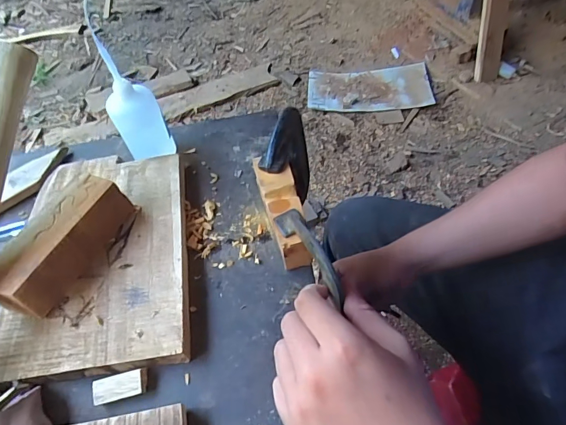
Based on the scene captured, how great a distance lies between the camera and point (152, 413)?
0.859 ft

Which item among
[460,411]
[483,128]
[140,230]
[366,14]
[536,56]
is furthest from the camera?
[366,14]

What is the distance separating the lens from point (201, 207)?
394mm

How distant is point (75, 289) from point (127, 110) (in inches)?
6.86

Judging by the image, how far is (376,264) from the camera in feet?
1.601

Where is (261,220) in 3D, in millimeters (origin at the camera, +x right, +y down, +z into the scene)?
(-21, 8, 376)

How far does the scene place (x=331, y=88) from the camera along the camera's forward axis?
1.793 metres

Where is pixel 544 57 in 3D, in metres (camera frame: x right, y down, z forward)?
(1.117, -0.659, 1.670)

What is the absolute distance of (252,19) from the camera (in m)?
2.357

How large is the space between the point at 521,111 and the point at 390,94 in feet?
1.695

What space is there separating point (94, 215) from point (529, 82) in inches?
71.50

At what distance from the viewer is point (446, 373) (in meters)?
0.592

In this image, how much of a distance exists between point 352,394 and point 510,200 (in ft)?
1.157

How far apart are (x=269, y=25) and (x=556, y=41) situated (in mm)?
1430

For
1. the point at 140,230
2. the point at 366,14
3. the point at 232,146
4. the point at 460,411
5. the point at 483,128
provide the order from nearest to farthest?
the point at 140,230
the point at 232,146
the point at 460,411
the point at 483,128
the point at 366,14

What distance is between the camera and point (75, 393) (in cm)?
29.8

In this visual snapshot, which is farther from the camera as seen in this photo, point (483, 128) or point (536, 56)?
point (536, 56)

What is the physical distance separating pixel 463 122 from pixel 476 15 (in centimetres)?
48.2

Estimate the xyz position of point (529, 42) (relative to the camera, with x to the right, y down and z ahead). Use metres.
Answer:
(1.089, -0.750, 1.729)

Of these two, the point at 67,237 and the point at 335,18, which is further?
the point at 335,18

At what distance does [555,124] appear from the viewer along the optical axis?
4.655ft

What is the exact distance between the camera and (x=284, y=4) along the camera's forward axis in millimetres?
2395

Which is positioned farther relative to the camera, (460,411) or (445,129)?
(445,129)
